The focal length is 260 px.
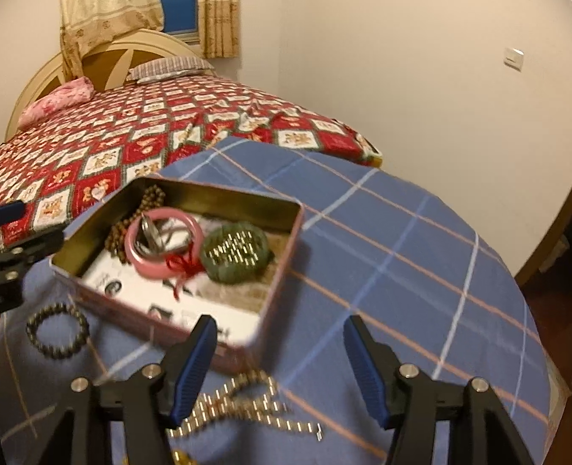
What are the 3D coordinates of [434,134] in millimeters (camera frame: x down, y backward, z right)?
(-515, -1103, 758)

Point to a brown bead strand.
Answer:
(150, 199)

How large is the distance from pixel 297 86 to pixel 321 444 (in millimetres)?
2296

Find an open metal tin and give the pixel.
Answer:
(285,254)

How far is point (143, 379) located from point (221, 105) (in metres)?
0.765

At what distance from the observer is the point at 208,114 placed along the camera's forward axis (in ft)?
1.891

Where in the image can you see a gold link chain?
(243, 406)

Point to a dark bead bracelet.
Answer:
(57, 331)

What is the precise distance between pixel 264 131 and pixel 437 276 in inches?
15.87

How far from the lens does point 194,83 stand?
1.192 metres

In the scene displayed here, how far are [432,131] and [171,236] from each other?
132.7 cm

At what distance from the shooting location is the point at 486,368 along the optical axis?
0.497 feet

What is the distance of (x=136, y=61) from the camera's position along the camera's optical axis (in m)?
1.469

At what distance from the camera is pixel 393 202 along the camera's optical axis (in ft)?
1.084

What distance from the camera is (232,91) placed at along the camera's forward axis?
910mm

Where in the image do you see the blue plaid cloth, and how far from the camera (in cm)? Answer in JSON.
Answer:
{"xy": [412, 283], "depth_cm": 22.7}

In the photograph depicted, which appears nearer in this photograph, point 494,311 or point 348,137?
point 494,311

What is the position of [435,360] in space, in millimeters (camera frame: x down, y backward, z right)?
(100, -165, 122)

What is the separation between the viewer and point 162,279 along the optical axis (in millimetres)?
210

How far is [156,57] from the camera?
60.13 inches

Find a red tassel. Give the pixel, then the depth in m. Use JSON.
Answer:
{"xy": [183, 267], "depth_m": 0.213}

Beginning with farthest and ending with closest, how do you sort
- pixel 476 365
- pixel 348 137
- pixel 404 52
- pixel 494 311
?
pixel 404 52 → pixel 348 137 → pixel 494 311 → pixel 476 365

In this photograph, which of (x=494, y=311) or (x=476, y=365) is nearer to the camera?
(x=476, y=365)
